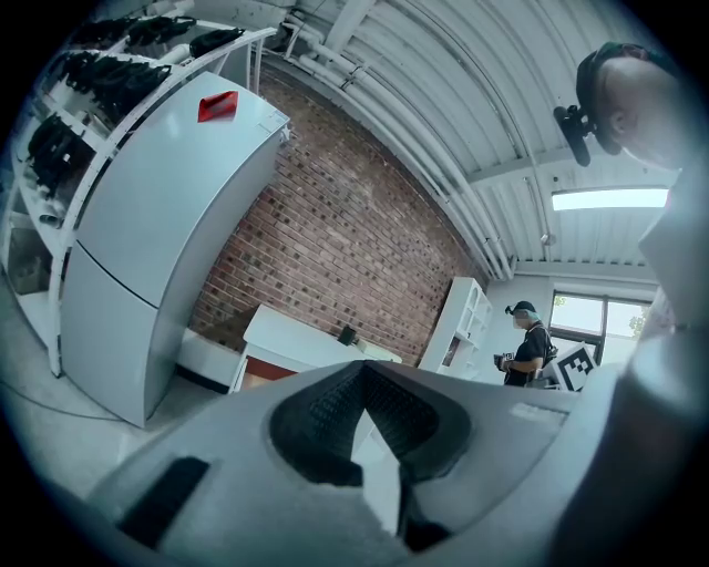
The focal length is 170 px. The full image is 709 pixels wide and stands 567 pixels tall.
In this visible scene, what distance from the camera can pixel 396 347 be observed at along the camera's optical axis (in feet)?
5.350

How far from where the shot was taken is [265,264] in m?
1.027

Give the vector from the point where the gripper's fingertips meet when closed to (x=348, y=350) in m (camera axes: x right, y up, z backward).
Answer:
(-0.087, -0.425, -0.966)

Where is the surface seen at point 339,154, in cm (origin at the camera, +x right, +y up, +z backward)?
(-17.4, 106.1, -120.5)

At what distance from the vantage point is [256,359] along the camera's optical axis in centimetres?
59.7

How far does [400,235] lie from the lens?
1556mm

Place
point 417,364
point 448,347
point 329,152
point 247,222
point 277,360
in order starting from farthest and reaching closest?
point 417,364 > point 448,347 > point 329,152 > point 247,222 > point 277,360

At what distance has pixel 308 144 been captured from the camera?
3.524ft

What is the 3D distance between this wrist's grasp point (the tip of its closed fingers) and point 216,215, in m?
0.756

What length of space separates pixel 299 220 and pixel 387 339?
1.303 metres

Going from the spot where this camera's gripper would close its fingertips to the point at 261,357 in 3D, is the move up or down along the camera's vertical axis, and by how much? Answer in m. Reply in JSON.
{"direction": "down", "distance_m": 0.251}

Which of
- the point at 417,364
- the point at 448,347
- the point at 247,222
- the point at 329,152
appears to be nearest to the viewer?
the point at 247,222

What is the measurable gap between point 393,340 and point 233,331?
4.575 ft

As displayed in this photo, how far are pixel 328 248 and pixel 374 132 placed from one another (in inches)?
50.92

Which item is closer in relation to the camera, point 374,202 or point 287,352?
point 287,352

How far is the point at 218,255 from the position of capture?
87.4cm

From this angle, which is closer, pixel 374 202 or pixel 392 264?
pixel 374 202

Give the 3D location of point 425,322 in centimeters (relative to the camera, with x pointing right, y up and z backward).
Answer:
(76.3, -49.8, -182.8)

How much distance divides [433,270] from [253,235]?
5.848ft

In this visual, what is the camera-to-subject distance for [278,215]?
3.417ft

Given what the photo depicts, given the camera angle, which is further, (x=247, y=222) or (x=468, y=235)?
(x=468, y=235)

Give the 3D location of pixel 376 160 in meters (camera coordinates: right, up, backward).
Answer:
(0.150, 1.137, -1.373)

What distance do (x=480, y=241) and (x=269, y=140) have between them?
2.584 m

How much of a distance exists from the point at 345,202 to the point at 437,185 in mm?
1045

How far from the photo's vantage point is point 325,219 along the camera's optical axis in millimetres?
1202

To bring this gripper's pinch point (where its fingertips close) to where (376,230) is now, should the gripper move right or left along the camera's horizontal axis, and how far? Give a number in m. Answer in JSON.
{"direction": "right", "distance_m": 0.132}

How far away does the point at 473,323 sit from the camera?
81.10 inches
